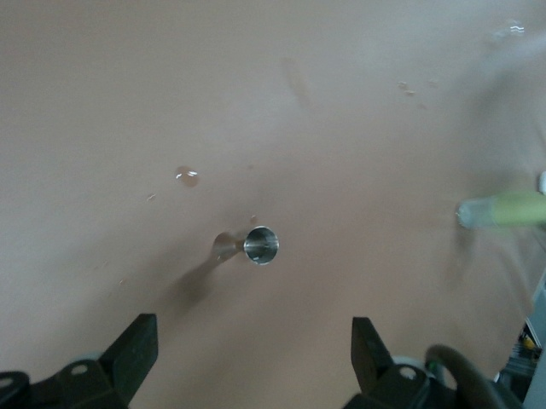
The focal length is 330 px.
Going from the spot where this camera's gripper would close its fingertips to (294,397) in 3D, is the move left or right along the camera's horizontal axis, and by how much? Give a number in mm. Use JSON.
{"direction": "right", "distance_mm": 42}

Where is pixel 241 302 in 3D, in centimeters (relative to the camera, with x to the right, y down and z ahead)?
(-5.4, 14.8, 51.9)

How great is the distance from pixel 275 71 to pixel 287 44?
6.4 cm

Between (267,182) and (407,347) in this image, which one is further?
(407,347)

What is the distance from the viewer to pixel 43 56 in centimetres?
41.3

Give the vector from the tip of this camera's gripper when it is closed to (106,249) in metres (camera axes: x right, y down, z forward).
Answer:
(-0.211, -0.008, 0.265)

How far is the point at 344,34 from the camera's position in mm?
697

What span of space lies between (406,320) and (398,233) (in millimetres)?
188

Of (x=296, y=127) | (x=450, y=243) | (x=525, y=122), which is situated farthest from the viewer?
(x=525, y=122)

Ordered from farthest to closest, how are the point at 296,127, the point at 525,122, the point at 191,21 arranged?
the point at 525,122 → the point at 296,127 → the point at 191,21

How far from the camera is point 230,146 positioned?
1.755 feet

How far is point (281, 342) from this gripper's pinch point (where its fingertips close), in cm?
41.7

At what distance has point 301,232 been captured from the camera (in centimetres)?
59.0

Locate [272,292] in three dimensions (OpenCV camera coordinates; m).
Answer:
(-0.005, 0.140, 0.548)

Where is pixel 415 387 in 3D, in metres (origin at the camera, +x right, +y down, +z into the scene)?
(0.042, 0.053, 0.097)

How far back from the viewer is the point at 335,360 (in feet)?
1.966

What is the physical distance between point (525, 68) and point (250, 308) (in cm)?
128.1

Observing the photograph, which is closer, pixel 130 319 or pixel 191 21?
pixel 130 319

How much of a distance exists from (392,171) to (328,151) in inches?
7.08

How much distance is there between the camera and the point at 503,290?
91.4cm

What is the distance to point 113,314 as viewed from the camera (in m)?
0.426

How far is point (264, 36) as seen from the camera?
591mm

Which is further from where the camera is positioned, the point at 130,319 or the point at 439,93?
the point at 439,93

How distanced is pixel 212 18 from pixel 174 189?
0.969 ft

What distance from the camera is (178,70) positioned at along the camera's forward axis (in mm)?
503

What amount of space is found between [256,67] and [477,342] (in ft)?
2.736

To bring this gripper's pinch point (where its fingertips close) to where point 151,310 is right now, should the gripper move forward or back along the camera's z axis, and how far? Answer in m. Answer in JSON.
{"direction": "forward", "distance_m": 0.286}
